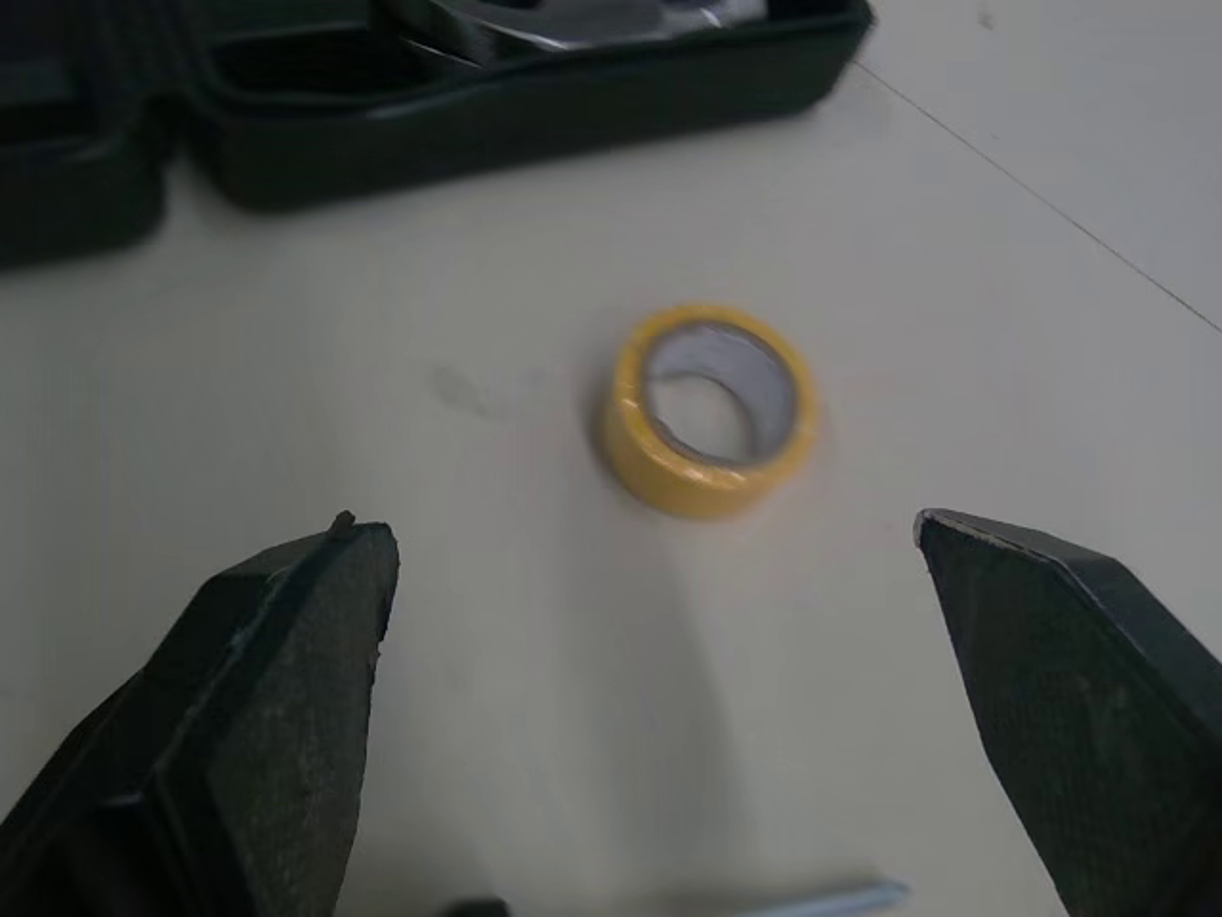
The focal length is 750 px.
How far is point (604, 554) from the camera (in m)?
0.150
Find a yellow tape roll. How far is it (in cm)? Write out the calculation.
Location: (722, 344)
Endpoints: (686, 515), (737, 311)
Size in pixels = √((737 − 686)² + (515 − 311)²) = 210 px
Actual size ≈ 4.8 cm
Distance = focal length × actual size / size in pixels = 750 × 4.8 / 210 = 17.1 cm
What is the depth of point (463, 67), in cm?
19.3
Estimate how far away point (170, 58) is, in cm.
16.3
